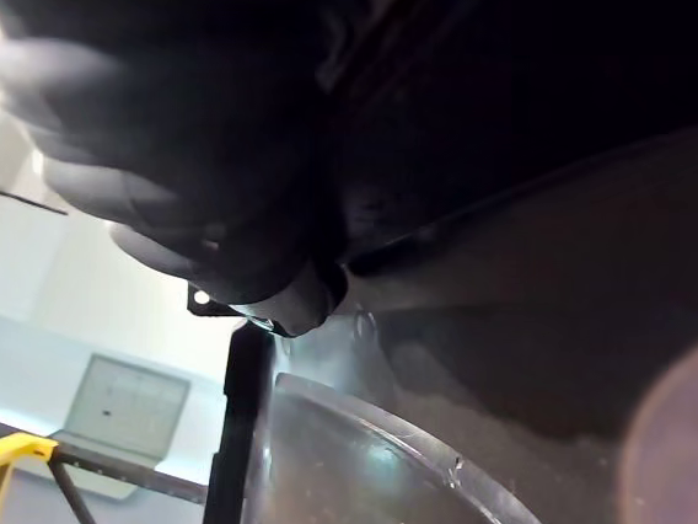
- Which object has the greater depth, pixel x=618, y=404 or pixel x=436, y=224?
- Pixel x=436, y=224
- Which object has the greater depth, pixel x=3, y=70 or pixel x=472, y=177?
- Pixel x=472, y=177
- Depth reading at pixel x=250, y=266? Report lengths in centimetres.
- 6.4 centimetres
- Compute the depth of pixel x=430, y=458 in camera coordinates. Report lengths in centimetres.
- 7.4 centimetres
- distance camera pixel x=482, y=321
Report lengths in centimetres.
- 6.5 centimetres
